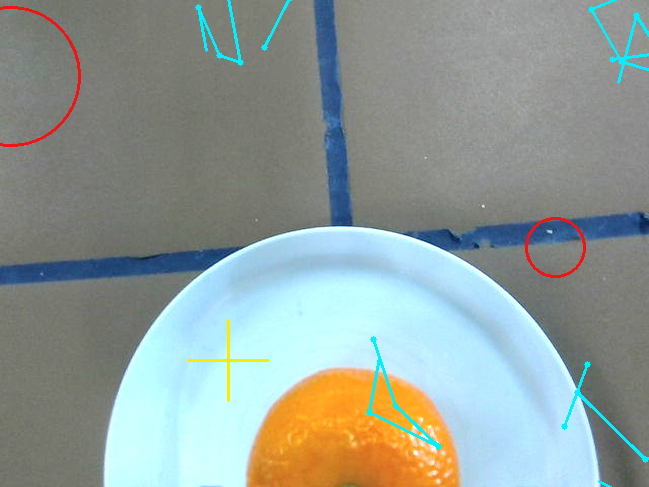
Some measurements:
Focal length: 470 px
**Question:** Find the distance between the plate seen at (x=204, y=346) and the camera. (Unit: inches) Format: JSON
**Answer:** {"value_in": 8.0}

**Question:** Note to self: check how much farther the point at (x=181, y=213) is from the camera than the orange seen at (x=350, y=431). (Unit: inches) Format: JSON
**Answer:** {"value_in": 2.9}

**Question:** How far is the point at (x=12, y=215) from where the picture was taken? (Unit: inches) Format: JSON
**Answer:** {"value_in": 9.4}

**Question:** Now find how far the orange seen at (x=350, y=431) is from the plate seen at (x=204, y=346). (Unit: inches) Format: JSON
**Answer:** {"value_in": 3.2}

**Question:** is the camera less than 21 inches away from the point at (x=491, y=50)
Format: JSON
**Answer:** {"value": true}

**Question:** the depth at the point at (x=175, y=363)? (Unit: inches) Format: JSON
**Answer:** {"value_in": 8.0}

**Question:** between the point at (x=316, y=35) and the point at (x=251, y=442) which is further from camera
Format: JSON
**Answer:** {"value": "point at (x=316, y=35)"}

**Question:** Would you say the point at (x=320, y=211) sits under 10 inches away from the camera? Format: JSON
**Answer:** {"value": true}

